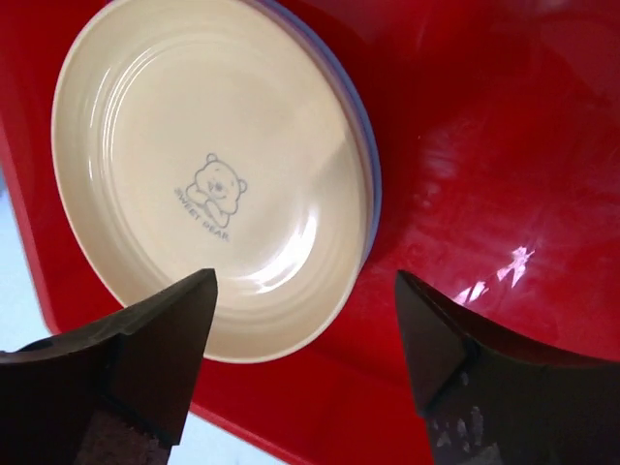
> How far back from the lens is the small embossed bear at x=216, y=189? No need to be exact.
22 cm
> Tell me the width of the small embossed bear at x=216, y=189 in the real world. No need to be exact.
3 cm
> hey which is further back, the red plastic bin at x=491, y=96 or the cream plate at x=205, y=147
the cream plate
